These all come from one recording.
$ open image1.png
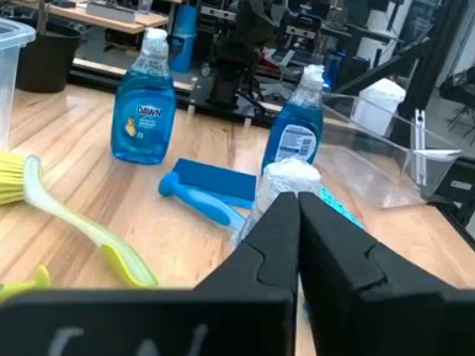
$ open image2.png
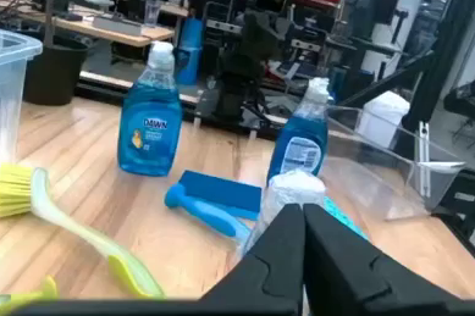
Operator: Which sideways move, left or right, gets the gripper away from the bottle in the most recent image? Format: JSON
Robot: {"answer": "right"}
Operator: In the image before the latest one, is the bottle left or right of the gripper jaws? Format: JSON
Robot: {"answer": "left"}
